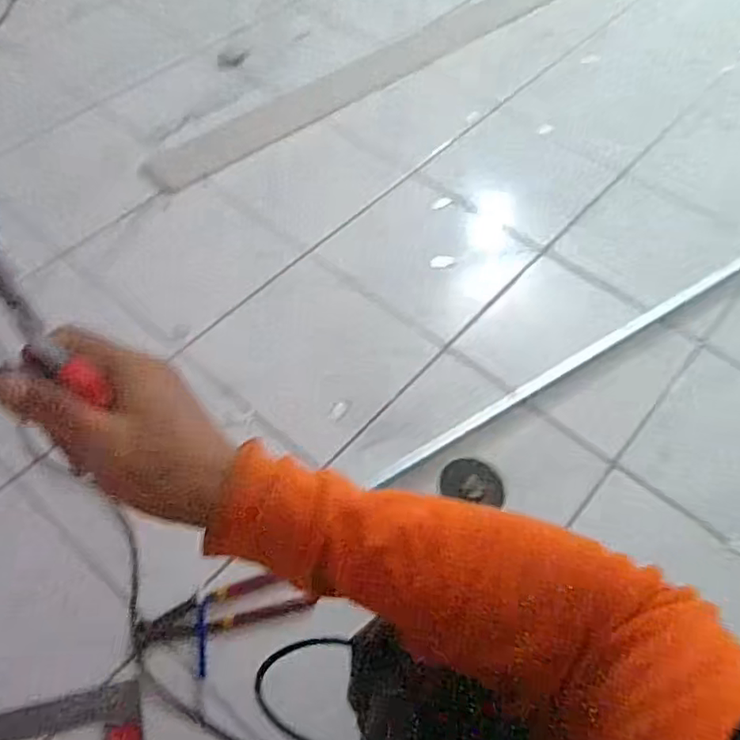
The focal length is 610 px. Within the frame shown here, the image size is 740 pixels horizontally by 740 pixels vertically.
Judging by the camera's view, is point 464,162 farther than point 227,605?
Yes

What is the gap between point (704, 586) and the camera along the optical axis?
83.8 cm

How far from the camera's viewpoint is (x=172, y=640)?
673mm

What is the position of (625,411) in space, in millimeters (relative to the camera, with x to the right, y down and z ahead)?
(376, 66, 950)

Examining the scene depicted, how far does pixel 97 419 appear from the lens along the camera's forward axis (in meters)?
0.276

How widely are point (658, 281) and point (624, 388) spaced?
1.266 feet

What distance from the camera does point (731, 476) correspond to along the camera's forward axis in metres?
0.867

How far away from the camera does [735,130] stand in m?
1.359

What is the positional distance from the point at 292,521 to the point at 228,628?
466 mm

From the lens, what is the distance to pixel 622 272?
1244mm

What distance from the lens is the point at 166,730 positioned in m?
0.622

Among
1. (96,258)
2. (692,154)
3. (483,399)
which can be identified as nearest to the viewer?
(483,399)

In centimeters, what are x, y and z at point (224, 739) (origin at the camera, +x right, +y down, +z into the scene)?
(-16.1, 40.7, 62.2)

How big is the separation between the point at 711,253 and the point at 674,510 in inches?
24.12

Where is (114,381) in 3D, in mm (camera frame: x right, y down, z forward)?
(-124, 6, 282)

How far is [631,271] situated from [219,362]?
818 mm

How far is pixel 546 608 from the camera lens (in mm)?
307

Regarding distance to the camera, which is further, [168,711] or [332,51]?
[332,51]

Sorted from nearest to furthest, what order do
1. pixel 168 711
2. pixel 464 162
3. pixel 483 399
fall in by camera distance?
pixel 168 711, pixel 483 399, pixel 464 162

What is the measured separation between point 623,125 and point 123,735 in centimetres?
143.4

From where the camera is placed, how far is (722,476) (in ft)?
2.864

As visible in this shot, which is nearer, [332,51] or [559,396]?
[559,396]

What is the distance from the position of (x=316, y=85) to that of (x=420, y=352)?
2.491ft
